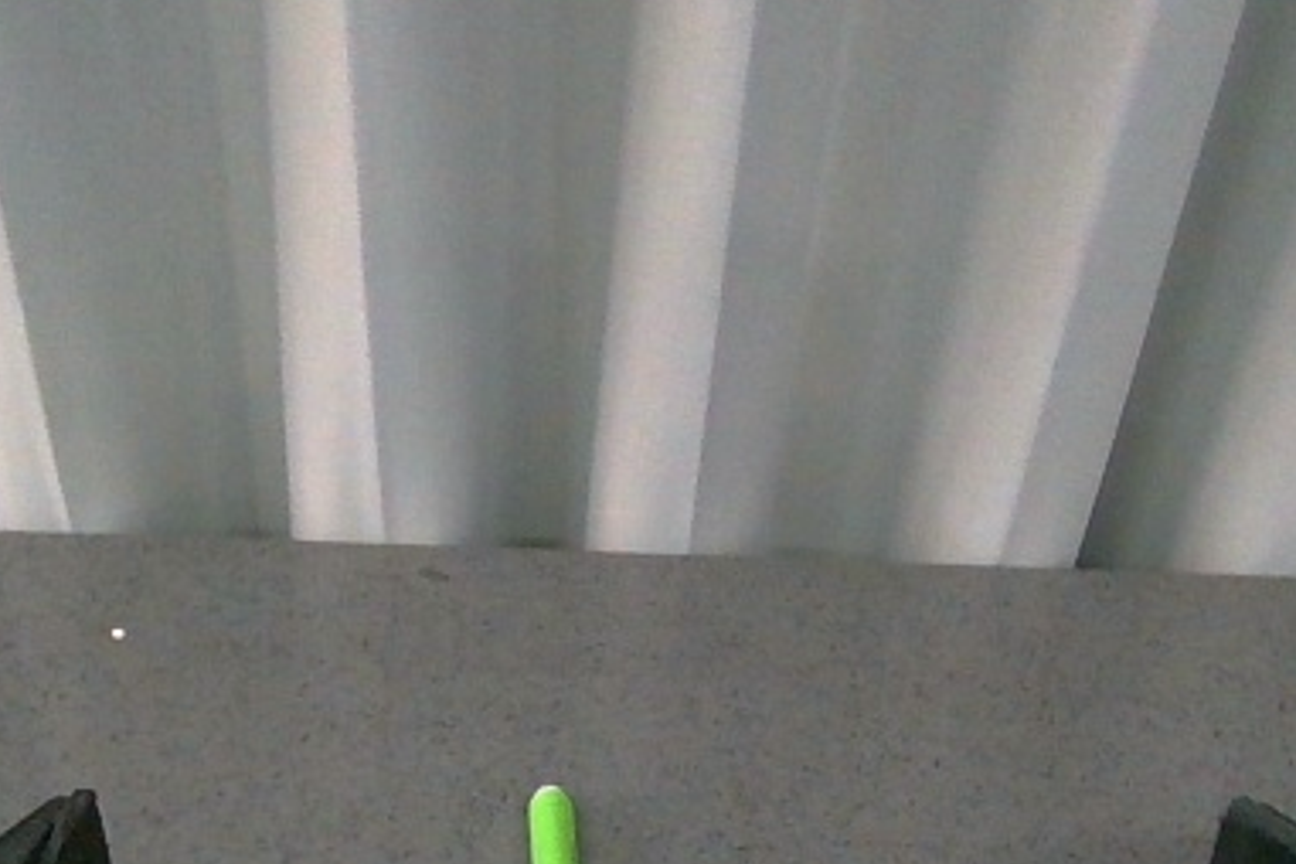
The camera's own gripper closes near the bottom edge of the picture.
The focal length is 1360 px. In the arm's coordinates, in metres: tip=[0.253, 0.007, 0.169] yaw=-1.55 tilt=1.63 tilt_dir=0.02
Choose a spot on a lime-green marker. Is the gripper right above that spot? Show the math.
Lime-green marker: pixel (556, 855)
Where the gripper would land: below the image
Gap right in the image ~ 0.012 m
Gap up in the image ~ 0.292 m
Image right, in the arm's axes = (cos(yaw), sin(yaw)) = (cos(-1.55), sin(-1.55)) = (0.021, -1.000)
Image up, in the arm's axes = (-sin(yaw), cos(yaw)) = (1.000, 0.021)
Move = gap right * image right + gap up * image up = 0.012 * (0.021, -1.000) + 0.292 * (1.000, 0.021) = (0.292, -0.006) m
Target = tip + move = (0.253, 0.007) + (0.292, -0.006) = (0.545, 0.001) m
Length of the move = sqrt(0.292**2 + (-0.006)**2) = 0.292 m
Lined up (within 0.02 m)? 0.292 >= 0.02, so no
